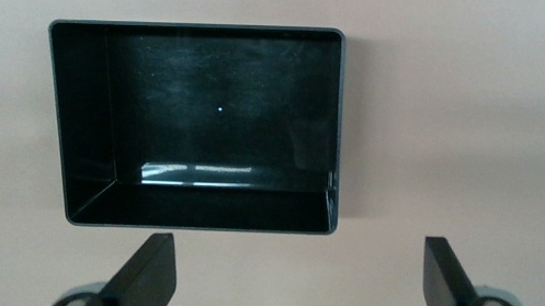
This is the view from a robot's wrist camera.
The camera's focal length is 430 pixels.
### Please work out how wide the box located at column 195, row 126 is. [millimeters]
About 334 mm

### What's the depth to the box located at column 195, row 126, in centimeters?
About 56.6 cm

